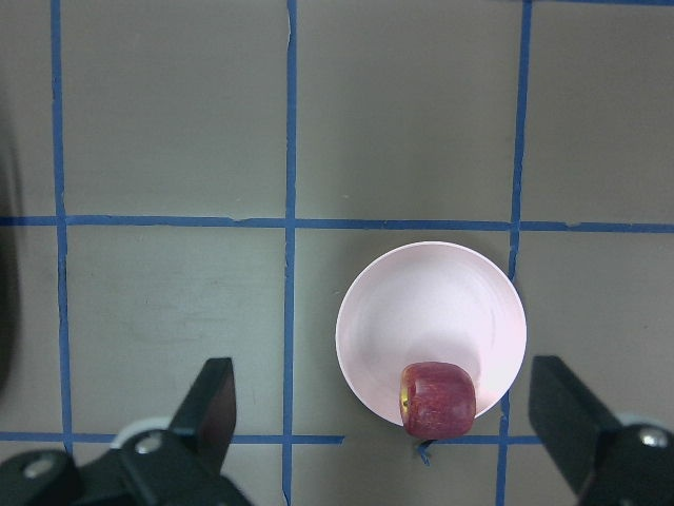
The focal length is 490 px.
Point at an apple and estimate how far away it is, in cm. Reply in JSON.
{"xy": [436, 389], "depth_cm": 46.5}
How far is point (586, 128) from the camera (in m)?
0.519
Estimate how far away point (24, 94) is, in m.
0.500
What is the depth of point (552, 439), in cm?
12.9
